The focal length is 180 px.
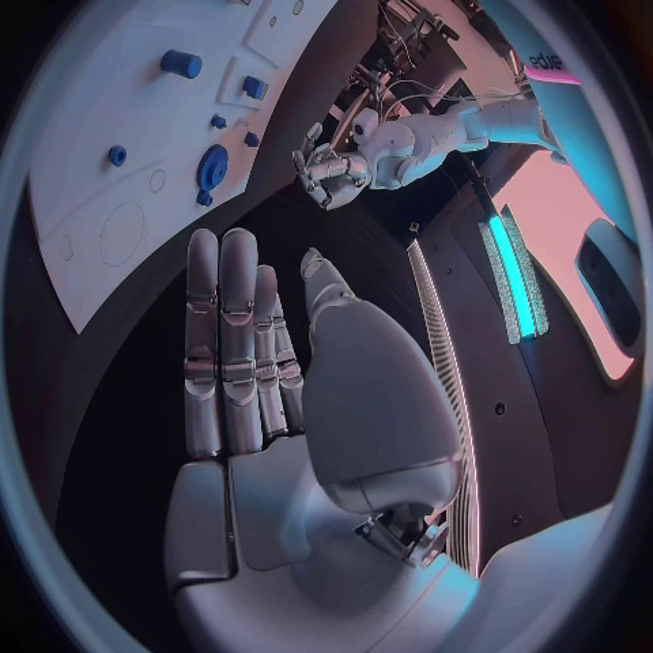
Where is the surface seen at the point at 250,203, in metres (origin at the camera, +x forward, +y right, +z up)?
(0.456, -0.205, 0.284)

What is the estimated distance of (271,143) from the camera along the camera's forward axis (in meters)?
0.344

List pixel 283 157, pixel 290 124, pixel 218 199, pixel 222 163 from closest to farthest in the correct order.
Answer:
pixel 222 163, pixel 218 199, pixel 290 124, pixel 283 157

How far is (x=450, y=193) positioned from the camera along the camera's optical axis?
2.115 meters

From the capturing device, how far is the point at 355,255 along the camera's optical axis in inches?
62.34

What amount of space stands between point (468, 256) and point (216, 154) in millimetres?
2312

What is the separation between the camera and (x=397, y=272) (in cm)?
204.2

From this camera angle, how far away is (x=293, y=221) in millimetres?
1207

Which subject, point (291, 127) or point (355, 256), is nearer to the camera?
point (291, 127)

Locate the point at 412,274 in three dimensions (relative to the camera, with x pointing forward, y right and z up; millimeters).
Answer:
(2425, 1312, 615)

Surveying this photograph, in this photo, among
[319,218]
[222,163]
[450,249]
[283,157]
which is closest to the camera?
[222,163]

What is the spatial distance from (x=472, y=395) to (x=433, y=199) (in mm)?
2349

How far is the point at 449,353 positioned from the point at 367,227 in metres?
1.477

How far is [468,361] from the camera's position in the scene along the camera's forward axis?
129.5cm

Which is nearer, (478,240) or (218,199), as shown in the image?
(218,199)

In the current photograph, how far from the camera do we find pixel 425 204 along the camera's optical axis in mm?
2339

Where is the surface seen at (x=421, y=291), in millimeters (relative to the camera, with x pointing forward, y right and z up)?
(2184, 1295, 370)

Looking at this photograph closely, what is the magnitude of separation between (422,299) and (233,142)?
2.360 metres

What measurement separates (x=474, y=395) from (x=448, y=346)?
1.551 ft

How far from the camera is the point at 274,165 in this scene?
17.36 inches

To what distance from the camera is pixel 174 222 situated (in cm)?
20.1

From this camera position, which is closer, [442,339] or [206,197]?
[206,197]

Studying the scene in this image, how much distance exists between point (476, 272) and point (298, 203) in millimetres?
1824
